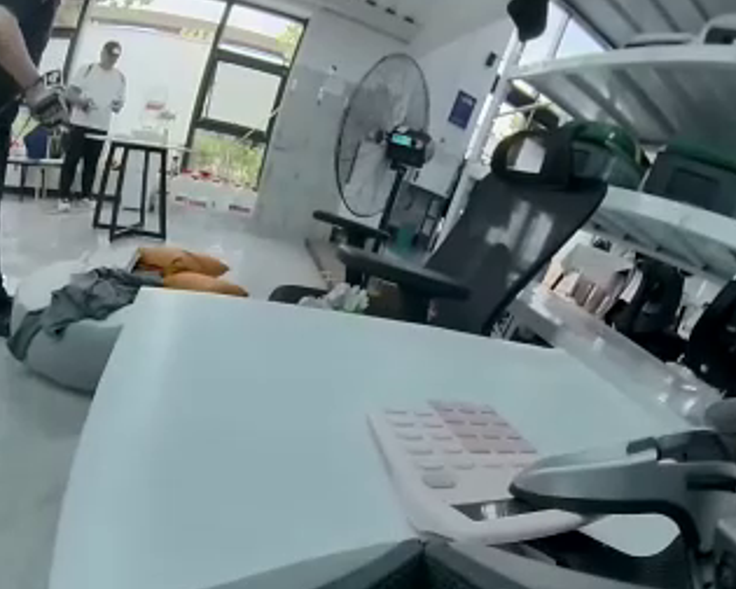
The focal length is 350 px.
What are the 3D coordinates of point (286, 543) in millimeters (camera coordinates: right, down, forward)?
(-41, 110, 133)

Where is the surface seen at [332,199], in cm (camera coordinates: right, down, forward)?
(-40.1, -107.7, 408.8)

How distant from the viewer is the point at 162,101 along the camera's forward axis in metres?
3.53

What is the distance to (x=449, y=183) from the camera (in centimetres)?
488.2

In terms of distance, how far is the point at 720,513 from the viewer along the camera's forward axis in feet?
0.28

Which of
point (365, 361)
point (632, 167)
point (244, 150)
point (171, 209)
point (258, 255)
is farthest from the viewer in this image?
point (244, 150)

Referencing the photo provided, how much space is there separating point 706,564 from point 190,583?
0.22 metres

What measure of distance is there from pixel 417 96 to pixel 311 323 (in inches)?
65.03

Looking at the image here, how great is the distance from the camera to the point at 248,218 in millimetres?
3967

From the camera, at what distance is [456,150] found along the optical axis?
4.77 meters

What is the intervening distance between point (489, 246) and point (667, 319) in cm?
105.4

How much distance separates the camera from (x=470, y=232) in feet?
3.35

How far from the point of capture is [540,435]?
26.6cm

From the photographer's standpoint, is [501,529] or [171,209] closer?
[501,529]

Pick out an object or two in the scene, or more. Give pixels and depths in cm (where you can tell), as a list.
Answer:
- calculator (449, 440)
- fan (384, 132): 166.5 cm

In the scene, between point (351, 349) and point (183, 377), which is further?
point (351, 349)

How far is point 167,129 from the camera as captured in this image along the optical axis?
9.335 ft

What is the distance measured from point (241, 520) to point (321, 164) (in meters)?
4.13
